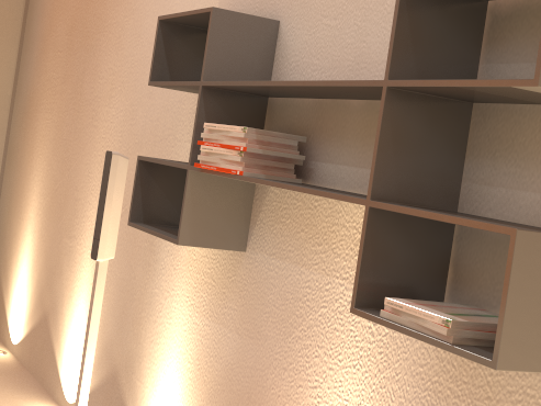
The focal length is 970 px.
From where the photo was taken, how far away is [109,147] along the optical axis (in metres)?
4.65

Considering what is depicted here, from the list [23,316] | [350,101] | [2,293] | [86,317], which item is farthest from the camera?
[2,293]

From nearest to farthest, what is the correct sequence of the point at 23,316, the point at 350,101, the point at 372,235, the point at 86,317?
the point at 372,235 → the point at 350,101 → the point at 86,317 → the point at 23,316

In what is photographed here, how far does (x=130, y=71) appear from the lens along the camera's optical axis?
4.51 m

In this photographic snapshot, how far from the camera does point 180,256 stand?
12.4 feet

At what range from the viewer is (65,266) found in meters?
5.04

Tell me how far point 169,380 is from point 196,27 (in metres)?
1.34

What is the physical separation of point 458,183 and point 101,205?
1.91m

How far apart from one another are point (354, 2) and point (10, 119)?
170 inches

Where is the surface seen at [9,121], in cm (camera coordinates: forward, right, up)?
(666, -182, 57)

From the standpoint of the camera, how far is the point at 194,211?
3201mm

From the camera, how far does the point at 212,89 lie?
3182 mm

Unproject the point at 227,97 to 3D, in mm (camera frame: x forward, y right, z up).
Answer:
(3210, -142, 350)

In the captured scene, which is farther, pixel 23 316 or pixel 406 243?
pixel 23 316

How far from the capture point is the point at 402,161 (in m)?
2.30

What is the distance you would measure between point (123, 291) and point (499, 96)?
2507 mm

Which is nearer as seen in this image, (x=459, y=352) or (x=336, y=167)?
(x=459, y=352)

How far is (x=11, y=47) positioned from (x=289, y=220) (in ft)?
13.6

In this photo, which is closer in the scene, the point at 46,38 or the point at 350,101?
the point at 350,101

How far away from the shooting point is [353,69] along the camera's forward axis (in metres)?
2.85

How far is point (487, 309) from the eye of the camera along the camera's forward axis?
2.27 m

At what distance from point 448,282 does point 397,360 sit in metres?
0.27

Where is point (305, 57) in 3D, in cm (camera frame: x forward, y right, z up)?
(310, 11, 46)
